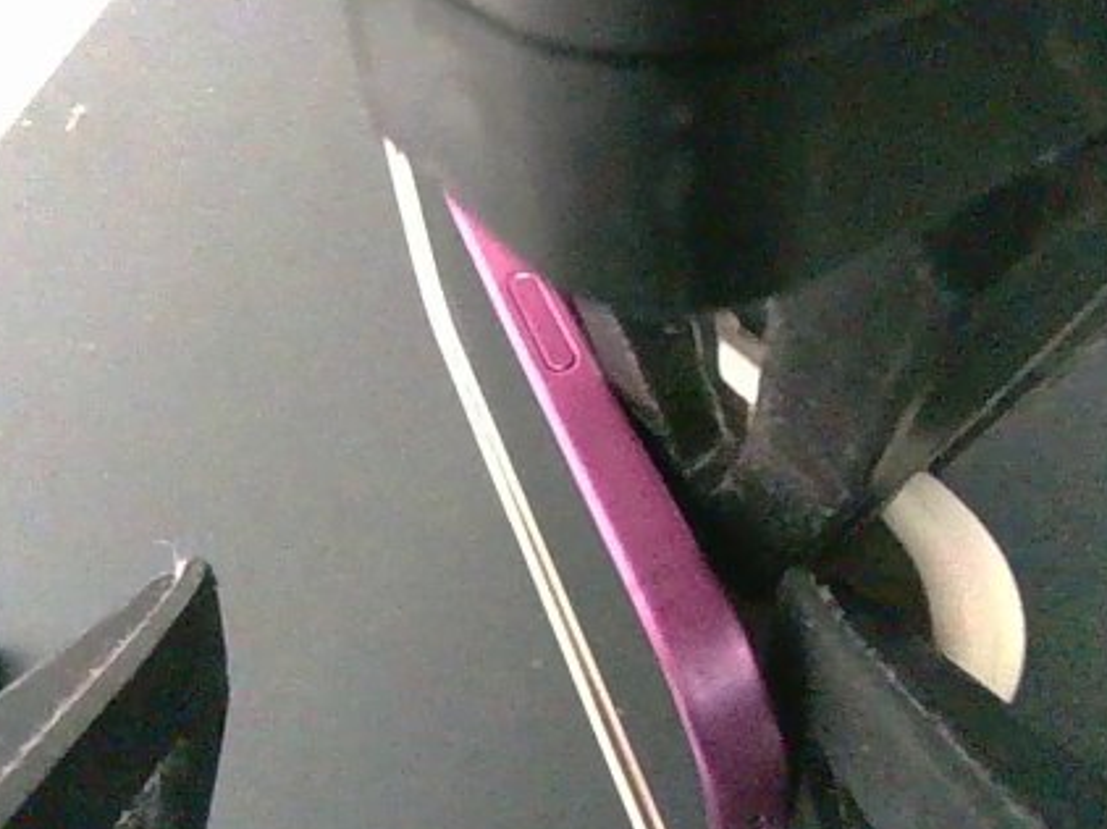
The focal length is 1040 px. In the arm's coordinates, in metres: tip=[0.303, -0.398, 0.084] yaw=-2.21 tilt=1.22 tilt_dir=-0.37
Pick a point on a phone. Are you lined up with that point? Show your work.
Phone: pixel (630, 520)
Where the gripper would land if lowered straight down: (808, 792)
Gap right in the picture: about 0.015 m (measured parallel to the ground, though from here the point appears left of the landing spot)
Gap up in the picture: about 0.007 m
Picture right, in the arm's axes = (cos(yaw), sin(yaw)) = (cos(-2.21), sin(-2.21)) = (-0.597, -0.803)
Picture up, in the arm's axes = (-sin(yaw), cos(yaw)) = (0.803, -0.597)
Move = gap right * picture right + gap up * picture up = 0.015 * (-0.597, -0.803) + 0.007 * (0.803, -0.597) = (-0.003, -0.016) m
Target = tip + move = (0.303, -0.398) + (-0.003, -0.016) = (0.300, -0.414) m
Length of the move = sqrt((-0.003)^2 + (-0.016)^2) = 0.016 m
Lined up (within 0.02 m)? 0.016 < 0.02, so yes
